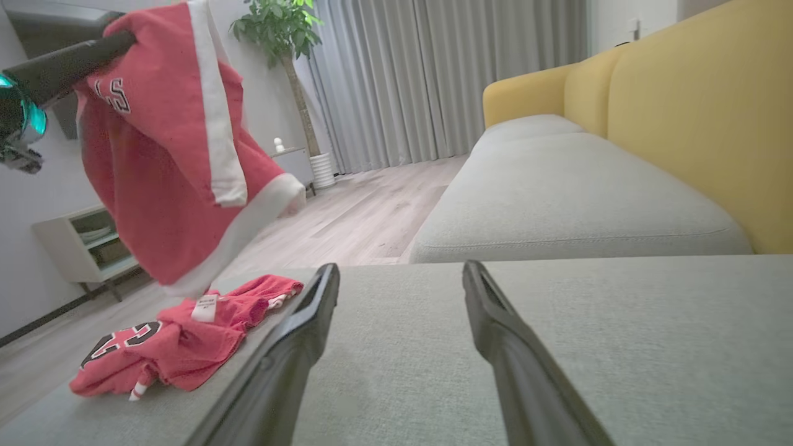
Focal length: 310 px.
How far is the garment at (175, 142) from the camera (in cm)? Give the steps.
Actual size ≈ 19.4 cm
Edges: (112, 23), (235, 256)
Apparent size = √((235 − 112)² + (256 − 23)²) = 263 px
Distance = focal length × actual size / apparent size = 310 × 19.4 / 263 = 22.9 cm
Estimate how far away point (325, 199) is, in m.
2.863
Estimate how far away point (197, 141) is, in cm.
21.2
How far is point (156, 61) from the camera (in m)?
0.209
